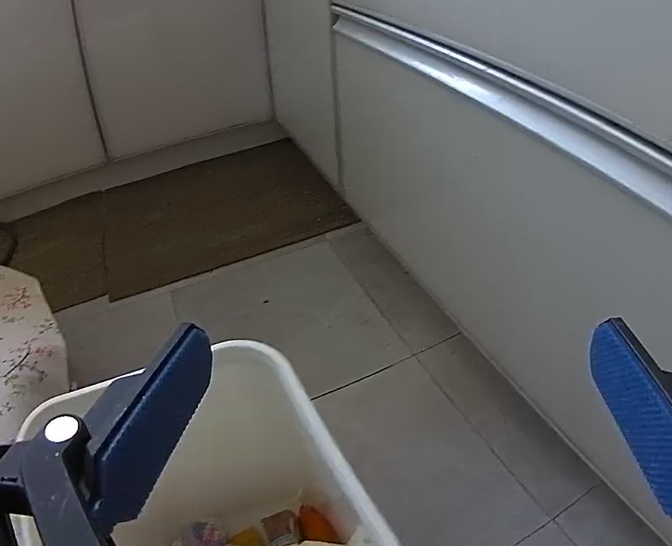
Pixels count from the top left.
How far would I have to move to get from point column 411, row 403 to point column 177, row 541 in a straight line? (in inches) Approx. 13.2in.
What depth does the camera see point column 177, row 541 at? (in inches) Approx. 17.3in.
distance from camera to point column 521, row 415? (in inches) Approx. 21.6in.
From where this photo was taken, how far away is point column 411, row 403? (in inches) Approx. 23.1in.
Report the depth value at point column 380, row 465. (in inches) Approx. 20.8in.
